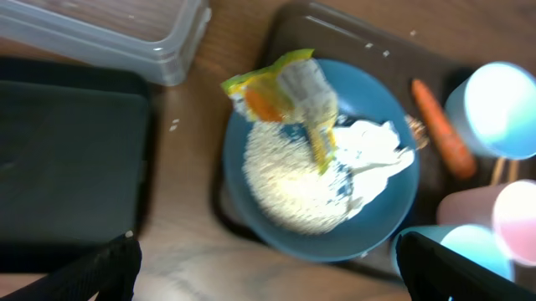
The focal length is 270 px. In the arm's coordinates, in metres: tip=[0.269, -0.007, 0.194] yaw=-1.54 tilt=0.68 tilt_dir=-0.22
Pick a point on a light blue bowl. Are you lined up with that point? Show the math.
Light blue bowl: at (490, 107)
Spot straight below the gripper: (231, 219)
Offset right in the picture ≈ 0.338 m
Offset up in the picture ≈ 0.146 m
Picture right, in the arm's axes = (cos(yaw), sin(yaw)) = (cos(-1.54), sin(-1.54)) = (0.031, -1.000)
Picture up, in the arm's axes = (-sin(yaw), cos(yaw)) = (1.000, 0.031)
Move = offset right × picture right + offset up × picture up = 0.338 × (0.031, -1.000) + 0.146 × (1.000, 0.031) = (0.156, -0.333) m
New position = tip + move = (0.269, -0.007) + (0.156, -0.333) = (0.425, -0.340) m
Length of the move = √(0.156² + (-0.333)²) = 0.368 m
Lined up (within 0.02 m)? 0.368 ≥ 0.02, so no
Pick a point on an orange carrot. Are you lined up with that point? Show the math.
Orange carrot: at (458, 158)
Spot straight below the gripper: (231, 219)
Offset right in the picture ≈ 0.264 m
Offset up in the picture ≈ 0.071 m
Picture right, in the arm's axes = (cos(yaw), sin(yaw)) = (cos(-1.54), sin(-1.54)) = (0.031, -1.000)
Picture up, in the arm's axes = (-sin(yaw), cos(yaw)) = (1.000, 0.031)
Move = offset right × picture right + offset up × picture up = 0.264 × (0.031, -1.000) + 0.071 × (1.000, 0.031) = (0.079, -0.262) m
New position = tip + move = (0.269, -0.007) + (0.079, -0.262) = (0.348, -0.269) m
Length of the move = √(0.079² + (-0.262)²) = 0.274 m
Lined up (within 0.02 m)? 0.274 ≥ 0.02, so no
